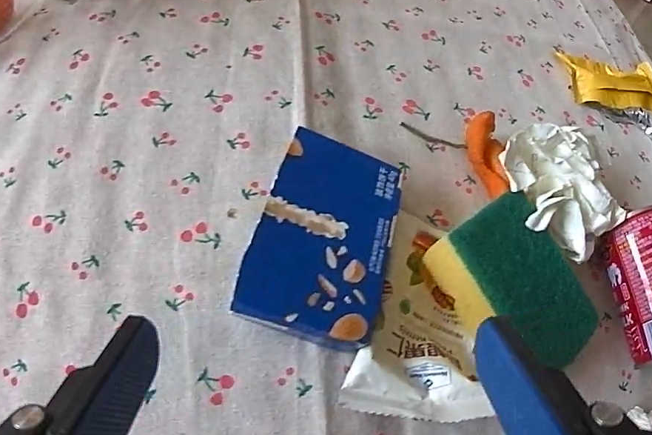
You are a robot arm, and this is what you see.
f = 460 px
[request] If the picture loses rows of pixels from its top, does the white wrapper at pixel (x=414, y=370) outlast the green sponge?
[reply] Yes
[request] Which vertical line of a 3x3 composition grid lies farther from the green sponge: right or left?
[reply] Left
